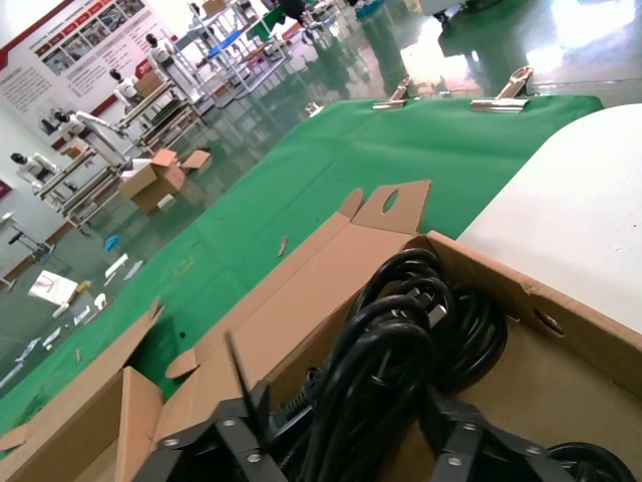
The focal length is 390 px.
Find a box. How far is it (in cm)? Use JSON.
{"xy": [162, 178], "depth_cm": 405.4}
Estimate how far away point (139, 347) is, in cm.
55.8
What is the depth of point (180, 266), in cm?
68.4
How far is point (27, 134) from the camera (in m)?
6.112
